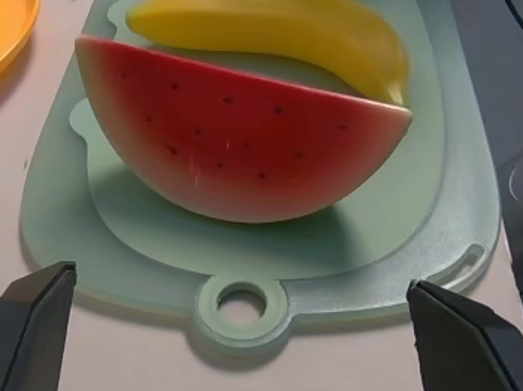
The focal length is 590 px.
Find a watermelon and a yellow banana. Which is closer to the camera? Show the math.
Watermelon: at (238, 146), depth ≈ 22.0 cm
Yellow banana: at (323, 29), depth ≈ 30.5 cm
Comparison: 22.0 < 30.5
Closer: watermelon
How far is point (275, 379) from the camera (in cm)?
21.0
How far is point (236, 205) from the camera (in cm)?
23.5
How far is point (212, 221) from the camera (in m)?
0.250
